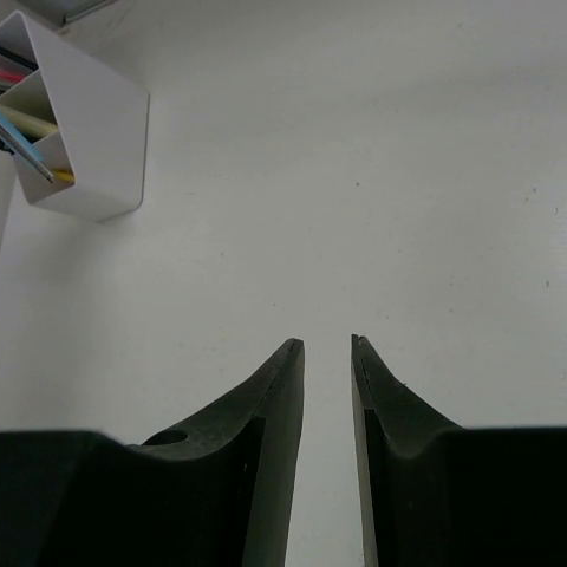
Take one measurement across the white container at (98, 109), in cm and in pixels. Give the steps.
Real span ~ 17.1 cm
Edges: (64, 42), (90, 218)
Apparent span = sqrt((90 - 64)**2 + (218 - 42)**2) = 178 px
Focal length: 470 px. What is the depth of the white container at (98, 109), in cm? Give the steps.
Depth = focal length * real span / apparent span = 470 * 17.1 / 178 = 45.2 cm
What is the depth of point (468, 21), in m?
0.33
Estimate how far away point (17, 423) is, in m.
0.56
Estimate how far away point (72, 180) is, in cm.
49.3
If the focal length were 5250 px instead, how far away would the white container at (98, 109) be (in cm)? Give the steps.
Depth = focal length * real span / apparent span = 5250 * 17.1 / 178 = 504.4 cm
